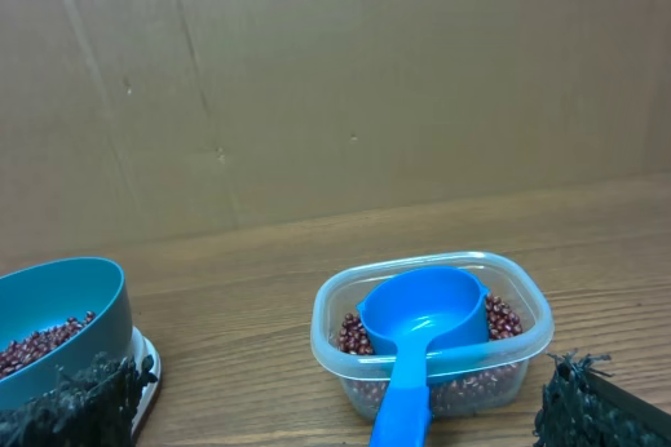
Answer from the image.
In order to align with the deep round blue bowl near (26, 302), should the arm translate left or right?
Left.

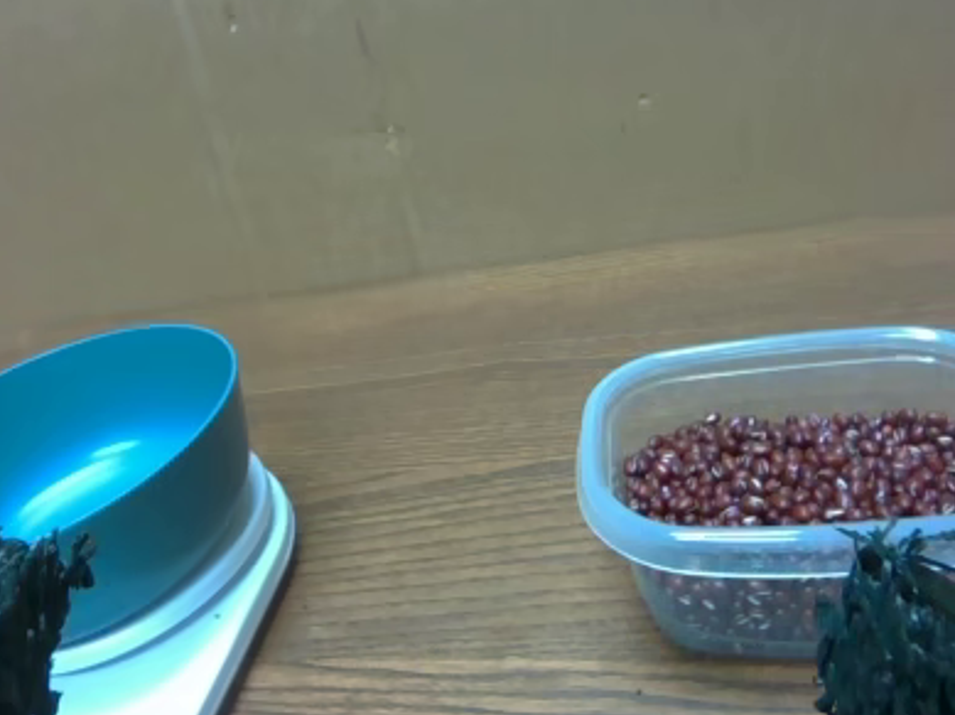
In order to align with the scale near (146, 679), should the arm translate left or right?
Left.

